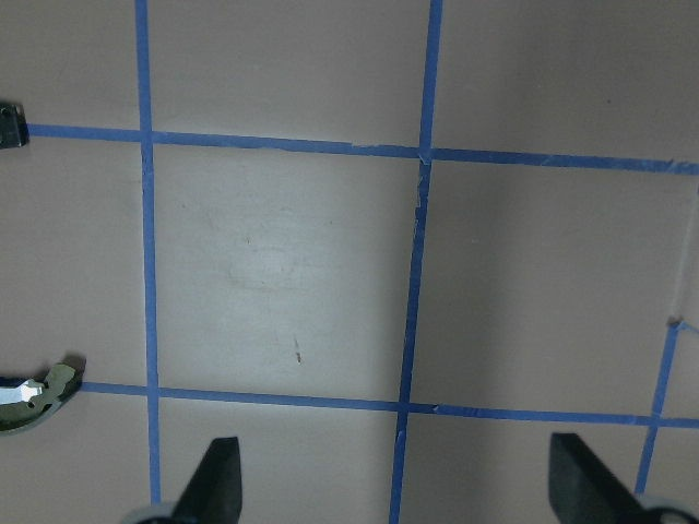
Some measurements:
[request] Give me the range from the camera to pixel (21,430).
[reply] 46.7 centimeters
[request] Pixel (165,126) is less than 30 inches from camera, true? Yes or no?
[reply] Yes
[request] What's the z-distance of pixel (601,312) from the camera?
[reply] 46.2 centimeters
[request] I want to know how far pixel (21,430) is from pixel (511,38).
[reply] 55.5 centimeters
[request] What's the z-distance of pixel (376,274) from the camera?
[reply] 45.7 centimeters
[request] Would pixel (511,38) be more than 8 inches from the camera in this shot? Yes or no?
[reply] Yes
